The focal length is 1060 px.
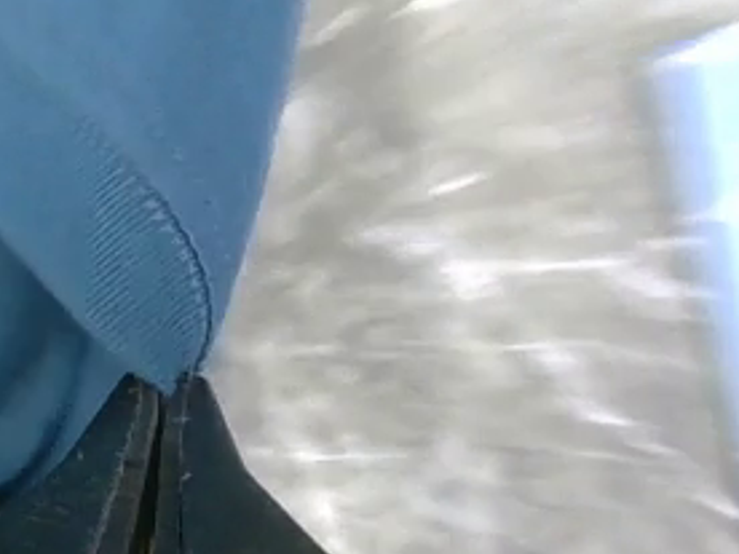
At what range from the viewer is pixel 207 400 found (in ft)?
0.42

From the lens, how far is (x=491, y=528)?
0.35 metres

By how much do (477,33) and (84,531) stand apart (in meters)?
0.25

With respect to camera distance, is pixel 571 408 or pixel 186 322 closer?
pixel 186 322

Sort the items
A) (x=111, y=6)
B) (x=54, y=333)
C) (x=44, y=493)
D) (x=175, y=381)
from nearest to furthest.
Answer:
(x=44, y=493)
(x=175, y=381)
(x=111, y=6)
(x=54, y=333)

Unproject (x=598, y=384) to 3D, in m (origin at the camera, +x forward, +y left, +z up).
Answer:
(0.344, -0.070, -0.034)

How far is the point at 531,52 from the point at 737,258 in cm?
9.2

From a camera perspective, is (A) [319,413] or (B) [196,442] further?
(A) [319,413]

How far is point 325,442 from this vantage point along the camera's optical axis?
33.0 centimetres

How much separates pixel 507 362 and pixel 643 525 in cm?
7.6

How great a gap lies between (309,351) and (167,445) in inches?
8.29

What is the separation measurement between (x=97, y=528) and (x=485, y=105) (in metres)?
0.24

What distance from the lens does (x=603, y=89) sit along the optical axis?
0.32 m

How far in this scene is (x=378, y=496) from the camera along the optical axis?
13.32 inches

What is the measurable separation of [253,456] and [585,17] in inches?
6.43

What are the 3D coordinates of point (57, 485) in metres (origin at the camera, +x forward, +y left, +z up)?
(0.097, 0.030, -0.020)

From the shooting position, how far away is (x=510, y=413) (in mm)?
340

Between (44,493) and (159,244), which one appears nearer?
(44,493)

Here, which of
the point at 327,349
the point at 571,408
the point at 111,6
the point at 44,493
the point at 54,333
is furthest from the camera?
the point at 571,408

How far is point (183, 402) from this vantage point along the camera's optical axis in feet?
0.42

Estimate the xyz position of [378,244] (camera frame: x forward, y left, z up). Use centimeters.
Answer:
(31.8, -0.2, 1.0)

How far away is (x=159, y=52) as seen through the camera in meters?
0.23

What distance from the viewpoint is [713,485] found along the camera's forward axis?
36.1 centimetres
